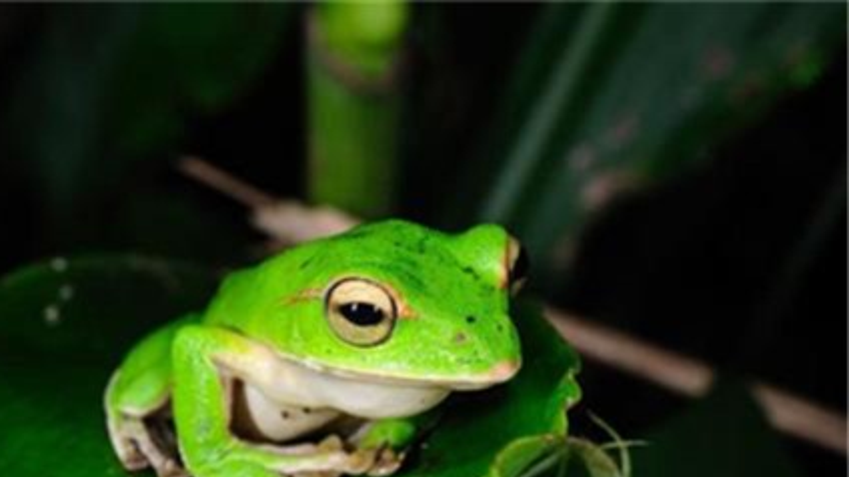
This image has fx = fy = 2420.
| the green tree frog located at [321, 361] grasp width (centimetres) | 2.7 |
